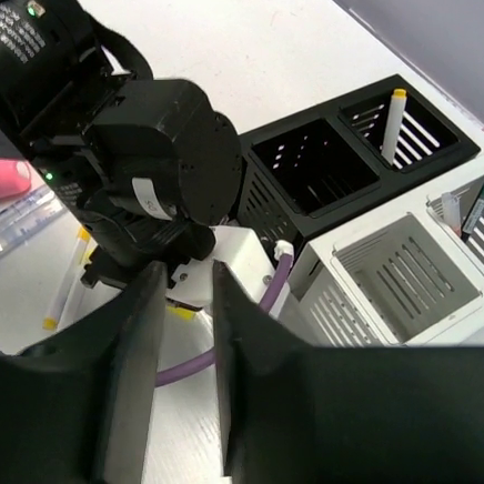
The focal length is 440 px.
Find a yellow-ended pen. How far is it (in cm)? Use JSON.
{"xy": [52, 318], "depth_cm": 40.1}
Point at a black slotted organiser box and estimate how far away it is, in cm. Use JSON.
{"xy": [315, 173], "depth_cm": 41.6}
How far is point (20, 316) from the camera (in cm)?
40.2
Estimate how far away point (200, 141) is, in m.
0.202
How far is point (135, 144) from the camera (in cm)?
20.4
